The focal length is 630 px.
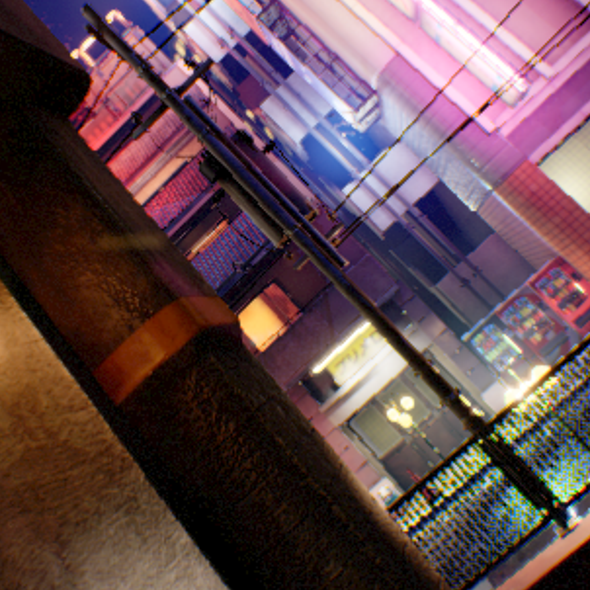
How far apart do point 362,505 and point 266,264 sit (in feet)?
44.0

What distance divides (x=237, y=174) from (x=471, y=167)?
11.2m

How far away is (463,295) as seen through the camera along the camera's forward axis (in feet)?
72.5

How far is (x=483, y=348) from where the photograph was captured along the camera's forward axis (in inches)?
705

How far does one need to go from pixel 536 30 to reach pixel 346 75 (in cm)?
589

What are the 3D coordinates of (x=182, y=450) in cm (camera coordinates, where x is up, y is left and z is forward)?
(-117, 90, 496)

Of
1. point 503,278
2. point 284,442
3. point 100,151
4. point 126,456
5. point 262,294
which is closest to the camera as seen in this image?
point 126,456

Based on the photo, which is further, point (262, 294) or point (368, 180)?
point (368, 180)

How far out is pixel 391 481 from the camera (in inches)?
699

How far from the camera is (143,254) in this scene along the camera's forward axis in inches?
204

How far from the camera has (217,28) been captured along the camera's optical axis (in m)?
23.5

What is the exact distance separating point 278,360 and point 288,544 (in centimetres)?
1236

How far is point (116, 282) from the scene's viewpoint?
16.5ft

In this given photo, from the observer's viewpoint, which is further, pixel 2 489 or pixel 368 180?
pixel 368 180

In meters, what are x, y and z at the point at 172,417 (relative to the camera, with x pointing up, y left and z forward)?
(-0.93, 0.98, 4.98)

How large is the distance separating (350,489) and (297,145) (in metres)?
19.4

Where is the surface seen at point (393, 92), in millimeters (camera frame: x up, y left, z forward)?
(5919, -2792, 17866)

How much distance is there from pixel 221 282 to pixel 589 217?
9737mm

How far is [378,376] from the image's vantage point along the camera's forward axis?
57.9ft

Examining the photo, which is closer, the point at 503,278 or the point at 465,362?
the point at 465,362

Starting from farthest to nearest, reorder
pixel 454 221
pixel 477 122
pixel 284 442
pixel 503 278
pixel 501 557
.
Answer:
pixel 454 221
pixel 503 278
pixel 477 122
pixel 501 557
pixel 284 442

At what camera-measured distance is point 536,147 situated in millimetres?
16930

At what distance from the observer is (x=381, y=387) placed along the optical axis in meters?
17.7
